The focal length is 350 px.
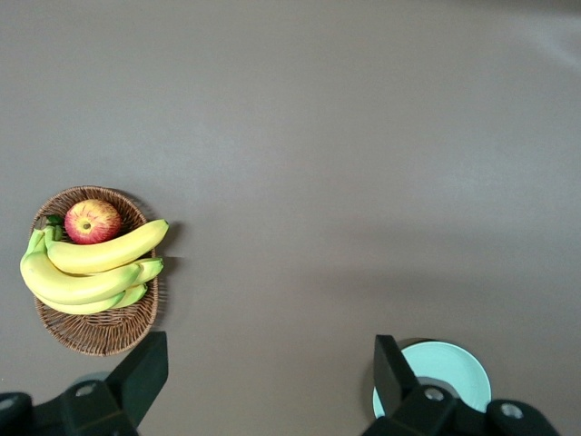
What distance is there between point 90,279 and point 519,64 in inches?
29.17

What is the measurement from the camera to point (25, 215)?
59.1cm

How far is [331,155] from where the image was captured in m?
0.579

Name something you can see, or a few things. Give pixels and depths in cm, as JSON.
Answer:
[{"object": "plate", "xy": [449, 372], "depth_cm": 60.3}, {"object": "brown wicker basket", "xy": [101, 328], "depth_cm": 59.8}]

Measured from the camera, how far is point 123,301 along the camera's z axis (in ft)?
1.779

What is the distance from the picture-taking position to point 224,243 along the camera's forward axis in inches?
23.34

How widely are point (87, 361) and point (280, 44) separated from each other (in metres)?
0.634

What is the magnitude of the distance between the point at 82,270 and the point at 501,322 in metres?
0.679

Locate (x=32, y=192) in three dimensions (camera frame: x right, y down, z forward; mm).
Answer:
(-440, -50, 587)

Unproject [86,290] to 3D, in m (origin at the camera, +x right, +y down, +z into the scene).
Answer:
(-0.291, 0.096, 0.492)

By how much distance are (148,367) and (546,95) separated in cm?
68.9

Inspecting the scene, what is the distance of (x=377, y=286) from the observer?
59.7cm

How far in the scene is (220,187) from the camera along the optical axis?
58.5 centimetres

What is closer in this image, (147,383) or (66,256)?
(147,383)

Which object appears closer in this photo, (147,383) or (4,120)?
(147,383)

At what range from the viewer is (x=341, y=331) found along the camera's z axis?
1.981ft

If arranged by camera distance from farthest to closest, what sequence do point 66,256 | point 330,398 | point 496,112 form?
point 330,398
point 496,112
point 66,256

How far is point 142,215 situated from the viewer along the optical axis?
560mm
